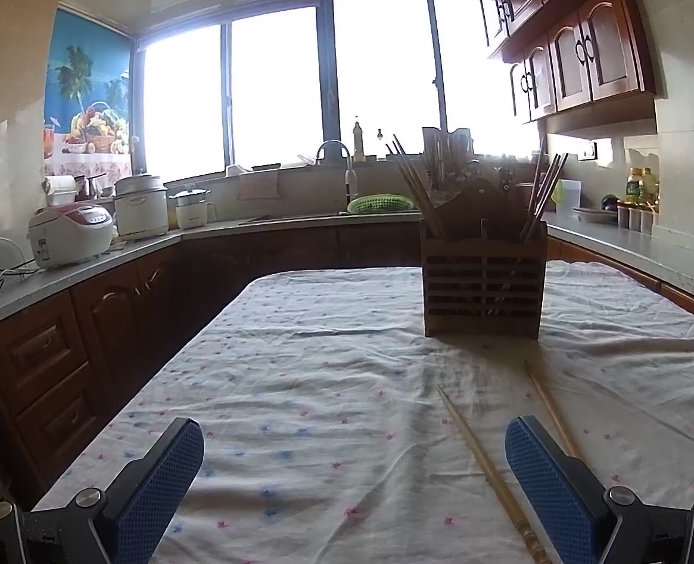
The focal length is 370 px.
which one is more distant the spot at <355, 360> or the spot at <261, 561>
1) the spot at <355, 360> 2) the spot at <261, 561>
1
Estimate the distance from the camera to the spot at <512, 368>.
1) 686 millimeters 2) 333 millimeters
2
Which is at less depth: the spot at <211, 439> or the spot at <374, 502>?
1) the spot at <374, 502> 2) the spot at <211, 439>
1
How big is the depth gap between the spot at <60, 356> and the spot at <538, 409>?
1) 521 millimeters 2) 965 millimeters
1
